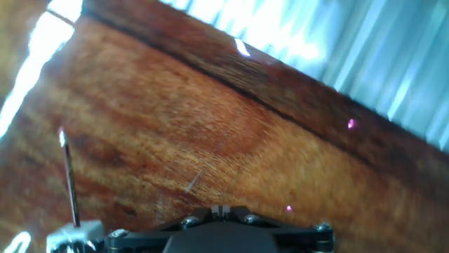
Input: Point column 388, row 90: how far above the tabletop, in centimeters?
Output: 0.0 centimeters.
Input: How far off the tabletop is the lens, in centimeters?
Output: 42.2 centimeters.
